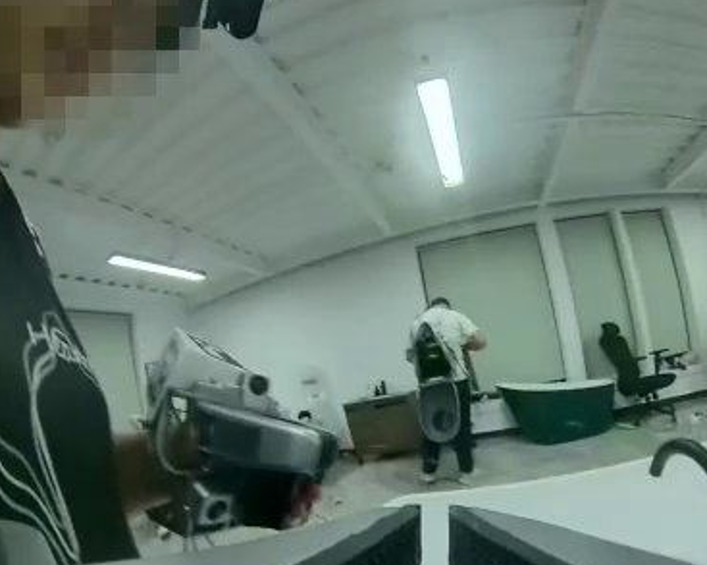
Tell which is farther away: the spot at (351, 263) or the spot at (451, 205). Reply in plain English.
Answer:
Of the spot at (351, 263) and the spot at (451, 205), the more distant from the viewpoint is the spot at (351, 263).
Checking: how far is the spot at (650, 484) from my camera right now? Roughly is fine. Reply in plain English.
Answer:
Judging by eye, the spot at (650, 484) is 0.4 m from the camera.
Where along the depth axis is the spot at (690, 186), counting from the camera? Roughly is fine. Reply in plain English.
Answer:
Along the camera's viewing axis, the spot at (690, 186) is 2.2 m out.
